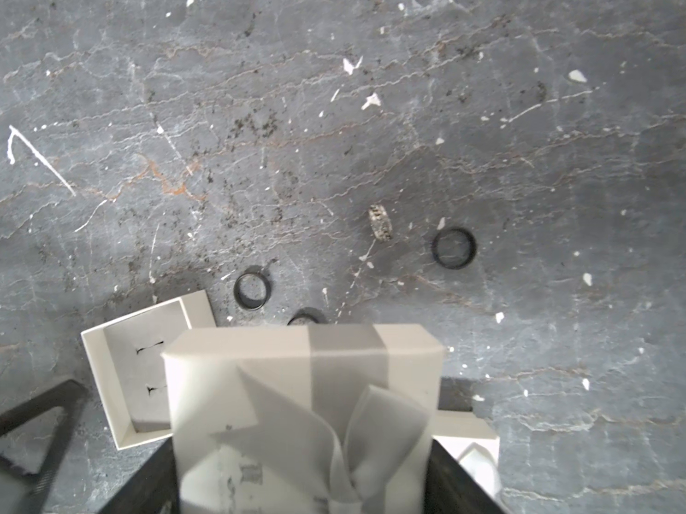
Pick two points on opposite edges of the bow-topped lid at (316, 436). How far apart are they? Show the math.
Physical size ≈ 6.7 cm
Edge pixels: (172, 436), (432, 436)
Size in pixels = 432 − 172 = 260 px
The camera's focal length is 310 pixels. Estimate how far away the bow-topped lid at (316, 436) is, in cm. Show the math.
Distance = focal length × physical size / size in pixels = 310 × 6.7 / 260 = 8.0 cm
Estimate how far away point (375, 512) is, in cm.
7.9
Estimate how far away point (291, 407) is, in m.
0.076
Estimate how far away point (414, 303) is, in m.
0.190
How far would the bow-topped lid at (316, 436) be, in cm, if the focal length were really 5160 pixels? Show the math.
Distance = focal length × physical size / size in pixels = 5160 × 6.7 / 260 = 133.0 cm
